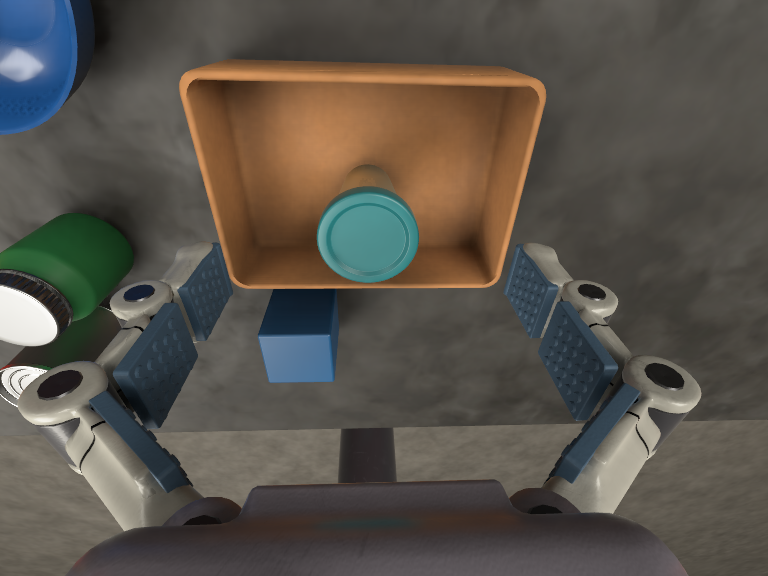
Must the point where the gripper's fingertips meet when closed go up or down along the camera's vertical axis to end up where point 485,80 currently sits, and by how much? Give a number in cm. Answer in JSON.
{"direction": "up", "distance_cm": 8.7}

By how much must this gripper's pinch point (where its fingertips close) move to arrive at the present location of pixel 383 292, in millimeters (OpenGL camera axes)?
(5, -12, -166)

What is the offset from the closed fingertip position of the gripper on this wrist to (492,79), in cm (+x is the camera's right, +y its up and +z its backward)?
(5.5, 8.7, -2.8)

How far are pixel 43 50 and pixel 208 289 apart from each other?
0.187 m

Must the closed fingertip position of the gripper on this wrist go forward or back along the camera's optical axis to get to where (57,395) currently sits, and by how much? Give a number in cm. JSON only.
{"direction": "back", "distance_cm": 6.5}

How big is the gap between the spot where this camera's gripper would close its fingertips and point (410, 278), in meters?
0.102

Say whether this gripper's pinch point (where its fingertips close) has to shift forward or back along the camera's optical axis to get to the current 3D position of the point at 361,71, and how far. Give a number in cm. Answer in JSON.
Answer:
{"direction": "forward", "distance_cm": 3.1}

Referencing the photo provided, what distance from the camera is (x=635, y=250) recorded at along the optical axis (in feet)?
0.956

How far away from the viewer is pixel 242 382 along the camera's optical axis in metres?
0.365

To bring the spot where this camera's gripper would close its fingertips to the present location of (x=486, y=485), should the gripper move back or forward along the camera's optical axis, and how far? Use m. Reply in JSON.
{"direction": "back", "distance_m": 0.085}

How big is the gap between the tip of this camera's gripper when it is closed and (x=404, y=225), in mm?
52

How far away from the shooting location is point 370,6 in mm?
194

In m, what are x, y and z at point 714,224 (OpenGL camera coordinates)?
(0.252, 0.048, -0.280)

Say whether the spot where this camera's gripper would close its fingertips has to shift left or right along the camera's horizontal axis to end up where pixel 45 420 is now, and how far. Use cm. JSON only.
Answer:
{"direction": "left", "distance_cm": 6.2}

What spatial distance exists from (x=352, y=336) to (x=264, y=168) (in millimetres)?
163

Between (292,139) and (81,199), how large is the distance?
0.503 feet

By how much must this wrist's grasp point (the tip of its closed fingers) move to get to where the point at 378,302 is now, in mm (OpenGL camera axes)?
(0, -20, -172)

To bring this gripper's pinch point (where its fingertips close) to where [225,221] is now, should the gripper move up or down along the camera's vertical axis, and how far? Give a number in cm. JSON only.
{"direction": "up", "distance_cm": 3.0}

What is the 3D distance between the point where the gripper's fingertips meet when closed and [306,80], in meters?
0.094

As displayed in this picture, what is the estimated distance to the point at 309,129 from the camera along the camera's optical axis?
225mm
